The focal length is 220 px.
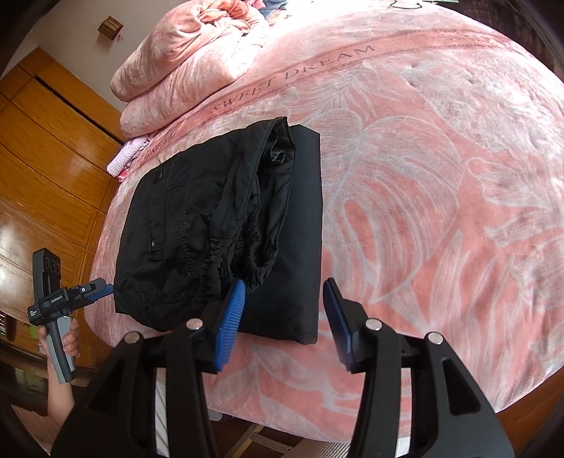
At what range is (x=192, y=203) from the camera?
18.8 cm

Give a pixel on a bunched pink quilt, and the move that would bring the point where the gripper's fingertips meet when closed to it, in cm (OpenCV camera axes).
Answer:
(190, 60), offset (-29.5, -57.6, 34.2)

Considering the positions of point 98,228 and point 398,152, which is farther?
point 98,228

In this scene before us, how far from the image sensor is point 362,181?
0.199 m

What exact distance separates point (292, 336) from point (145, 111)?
88.3cm

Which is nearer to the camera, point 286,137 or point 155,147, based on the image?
point 286,137

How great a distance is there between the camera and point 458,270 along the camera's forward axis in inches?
4.85

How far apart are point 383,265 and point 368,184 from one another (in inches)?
3.17

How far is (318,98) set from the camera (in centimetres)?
28.7

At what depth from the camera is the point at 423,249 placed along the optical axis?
146mm

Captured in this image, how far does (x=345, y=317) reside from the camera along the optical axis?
0.082 meters

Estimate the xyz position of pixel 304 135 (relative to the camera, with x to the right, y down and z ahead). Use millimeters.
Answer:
(21, -98, 205)

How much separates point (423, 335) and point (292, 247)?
122mm

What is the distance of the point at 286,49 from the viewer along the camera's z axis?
0.478 m

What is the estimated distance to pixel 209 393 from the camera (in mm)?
174

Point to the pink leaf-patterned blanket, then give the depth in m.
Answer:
[441,175], 0.155 m

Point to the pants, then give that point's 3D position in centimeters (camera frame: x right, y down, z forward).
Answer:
[218,229], at (-5.0, -0.1, 16.1)

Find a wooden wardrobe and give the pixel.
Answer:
[46,169]

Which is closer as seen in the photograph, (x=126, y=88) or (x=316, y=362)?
(x=316, y=362)

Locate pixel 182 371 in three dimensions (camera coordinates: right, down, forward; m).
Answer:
(-0.032, 0.044, 0.051)

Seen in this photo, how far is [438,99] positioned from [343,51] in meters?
0.272
